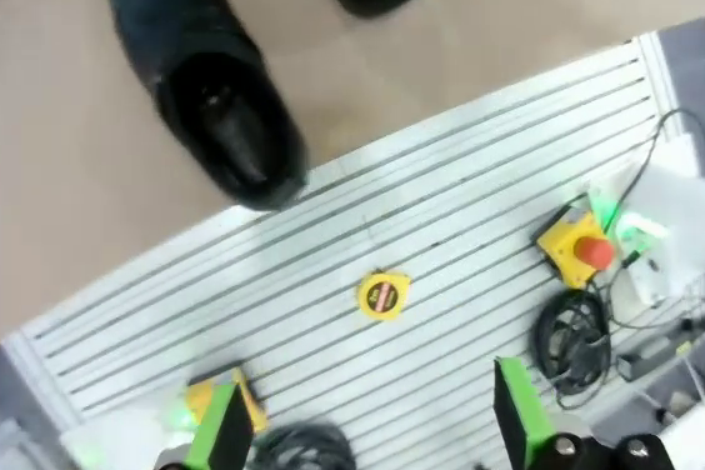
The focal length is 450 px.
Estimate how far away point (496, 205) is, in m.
0.561
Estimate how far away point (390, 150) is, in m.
0.520
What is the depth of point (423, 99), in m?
0.376
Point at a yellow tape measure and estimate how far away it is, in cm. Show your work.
Pixel: (381, 296)
Edges: (356, 287), (406, 300)
Size in pixels = sqrt((406 - 356)**2 + (300 - 287)**2) = 52 px
Physical size ~ 6.2 cm
Distance from the camera = focal length * physical size / size in pixels = 450 * 6.2 / 52 = 53.7 cm
